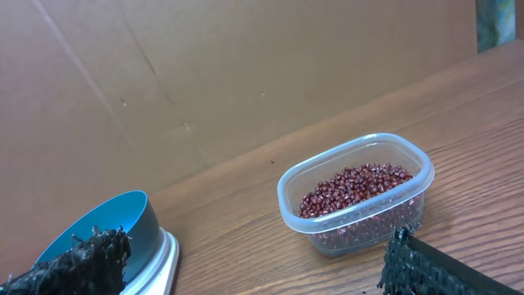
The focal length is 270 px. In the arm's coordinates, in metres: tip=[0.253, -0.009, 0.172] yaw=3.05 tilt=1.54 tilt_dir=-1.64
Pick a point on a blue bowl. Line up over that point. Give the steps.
Blue bowl: at (128, 211)
Spot straight below the gripper: below the picture
Error right in the picture ~ -0.287 m
Error up in the picture ~ 0.267 m
Picture right, in the arm's axes = (cos(yaw), sin(yaw)) = (cos(3.05), sin(3.05)) = (-0.996, 0.091)
Picture up, in the arm's axes = (-sin(yaw), cos(yaw)) = (-0.091, -0.996)
Move = error right * picture right + error up * picture up = -0.287 * (-0.996, 0.091) + 0.267 * (-0.091, -0.996) = (0.262, -0.292) m
Goal = tip + move = (0.253, -0.009) + (0.262, -0.292) = (0.515, -0.301) m
Distance to move = sqrt(0.262**2 + (-0.292)**2) = 0.392 m
Lined up before moving (within 0.02 m)? 0.392 >= 0.02, so no
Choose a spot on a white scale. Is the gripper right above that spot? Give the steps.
White scale: at (151, 283)
Spot straight below the gripper: below the picture
Error right in the picture ~ -0.227 m
Error up in the picture ~ 0.157 m
Picture right, in the arm's axes = (cos(yaw), sin(yaw)) = (cos(3.05), sin(3.05)) = (-0.996, 0.091)
Picture up, in the arm's axes = (-sin(yaw), cos(yaw)) = (-0.091, -0.996)
Move = error right * picture right + error up * picture up = -0.227 * (-0.996, 0.091) + 0.157 * (-0.091, -0.996) = (0.212, -0.177) m
Goal = tip + move = (0.253, -0.009) + (0.212, -0.177) = (0.465, -0.186) m
Distance to move = sqrt(0.212**2 + (-0.177)**2) = 0.276 m
Lined up (within 0.02 m)? 0.276 >= 0.02, so no
